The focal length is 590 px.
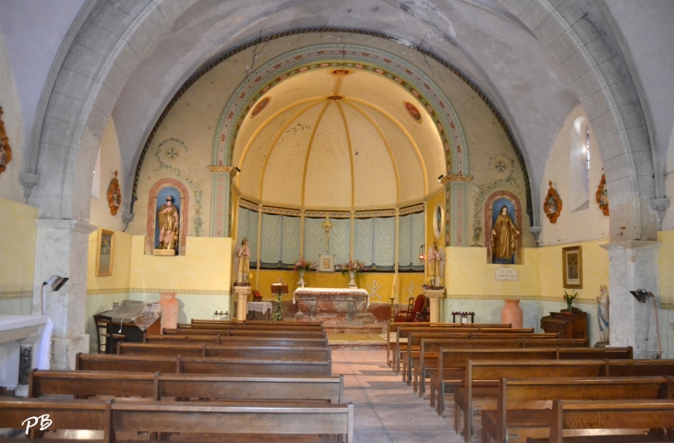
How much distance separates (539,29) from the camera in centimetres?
921

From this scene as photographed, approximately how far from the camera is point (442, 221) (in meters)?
15.7

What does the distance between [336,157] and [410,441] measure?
14711 millimetres

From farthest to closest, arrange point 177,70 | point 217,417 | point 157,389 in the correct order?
point 177,70, point 157,389, point 217,417

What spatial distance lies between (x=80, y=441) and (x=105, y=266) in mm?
9494

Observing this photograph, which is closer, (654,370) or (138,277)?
(654,370)

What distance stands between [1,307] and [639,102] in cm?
926

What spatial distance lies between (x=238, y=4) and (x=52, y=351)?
7524 mm

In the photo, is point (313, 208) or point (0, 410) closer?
point (0, 410)

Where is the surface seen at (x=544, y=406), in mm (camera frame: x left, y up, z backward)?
(-1816, -1622, -5191)

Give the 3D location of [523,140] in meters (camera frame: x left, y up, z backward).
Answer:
(-4.58, 1.99, -14.60)

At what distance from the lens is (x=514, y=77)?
13445 millimetres

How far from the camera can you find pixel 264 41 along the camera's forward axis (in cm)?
1401

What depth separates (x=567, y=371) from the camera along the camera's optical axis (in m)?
5.55

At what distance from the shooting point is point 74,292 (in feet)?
26.3

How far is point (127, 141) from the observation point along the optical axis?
13.3 meters

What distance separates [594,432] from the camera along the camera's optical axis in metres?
4.95

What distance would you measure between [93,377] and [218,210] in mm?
10031

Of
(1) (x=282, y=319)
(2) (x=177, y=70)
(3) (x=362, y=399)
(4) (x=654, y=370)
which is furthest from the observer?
(1) (x=282, y=319)

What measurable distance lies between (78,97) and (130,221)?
6.16 m

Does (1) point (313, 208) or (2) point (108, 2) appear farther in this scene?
(1) point (313, 208)

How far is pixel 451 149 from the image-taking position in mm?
15086

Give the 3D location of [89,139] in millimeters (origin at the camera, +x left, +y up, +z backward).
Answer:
(3465, 1142, -8281)
